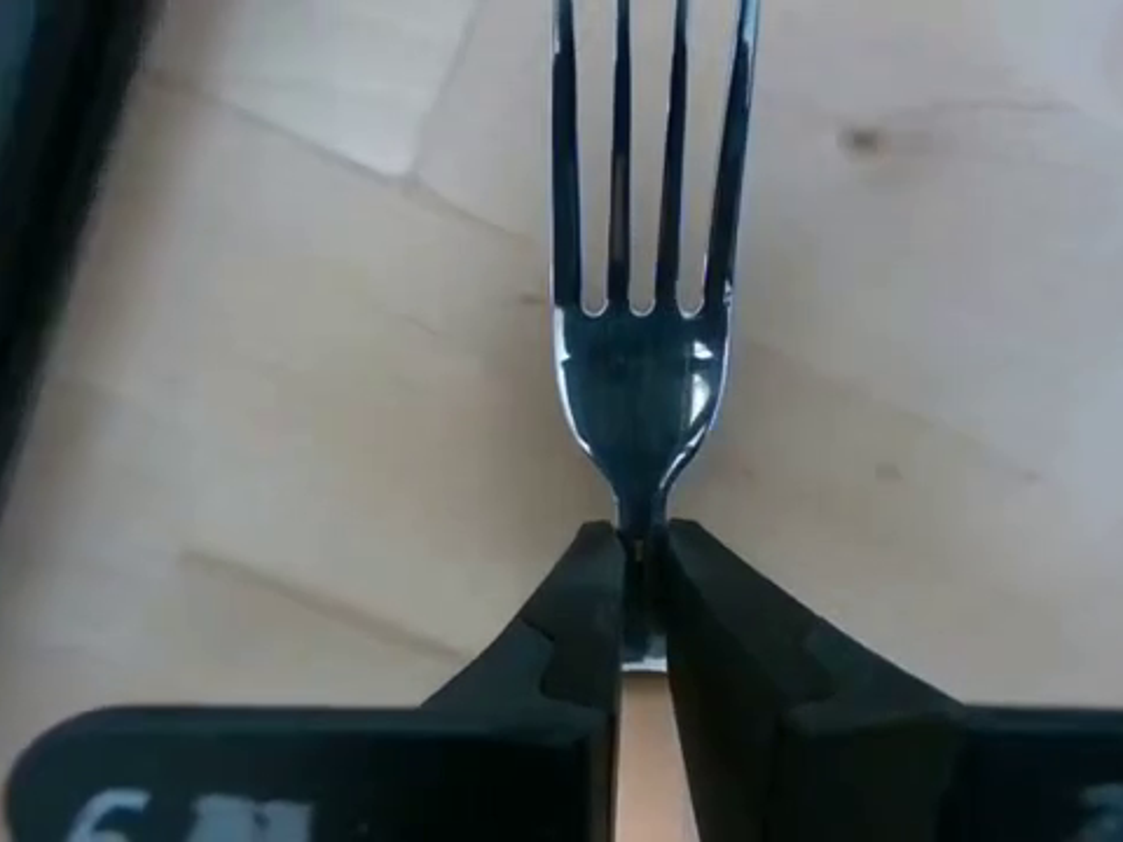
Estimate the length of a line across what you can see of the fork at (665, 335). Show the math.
True size ≈ 2.4 cm
Opposite edges: (552, 334), (728, 336)
Apparent size = √((728 − 552)² + (336 − 334)²) = 176 px
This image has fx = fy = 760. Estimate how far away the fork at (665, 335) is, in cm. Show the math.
Distance from the camera = focal length × true size ÷ apparent size = 760 × 2.4 ÷ 176 = 10.4 cm
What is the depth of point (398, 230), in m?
0.11
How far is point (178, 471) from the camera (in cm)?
11.5
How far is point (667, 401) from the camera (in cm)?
10.3
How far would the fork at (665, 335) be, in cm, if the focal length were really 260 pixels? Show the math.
Distance from the camera = focal length × true size ÷ apparent size = 260 × 2.4 ÷ 176 = 3.5 cm
